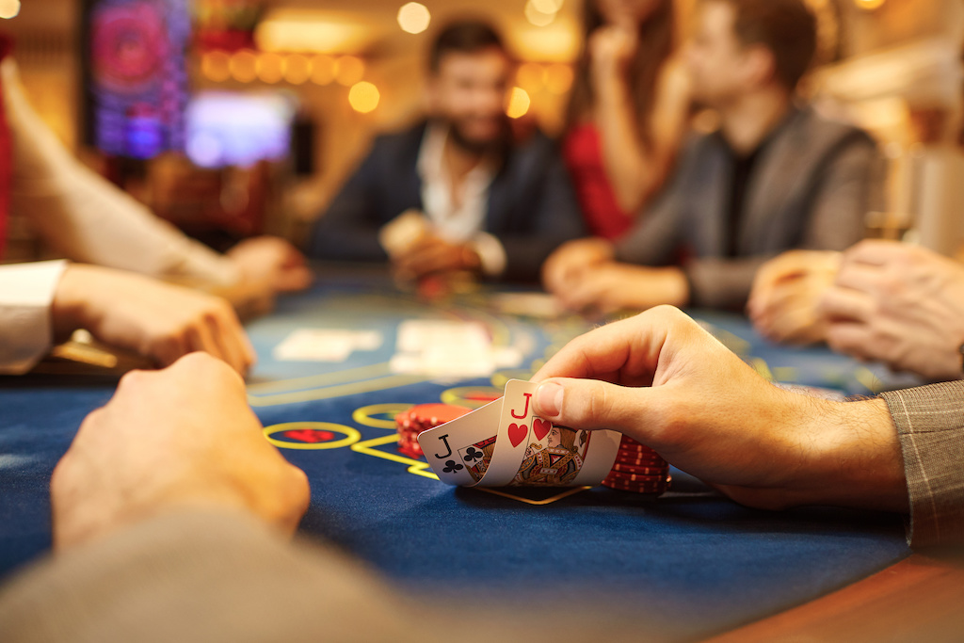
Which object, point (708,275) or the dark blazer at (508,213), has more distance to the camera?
The dark blazer at (508,213), I'd say.
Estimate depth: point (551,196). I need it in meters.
Approximately 2.00m.
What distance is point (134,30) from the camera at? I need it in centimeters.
Depth: 272cm.
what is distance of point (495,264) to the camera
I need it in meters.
Depth: 1.75m.
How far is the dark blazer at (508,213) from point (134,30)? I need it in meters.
Somewhere around 1.34m.
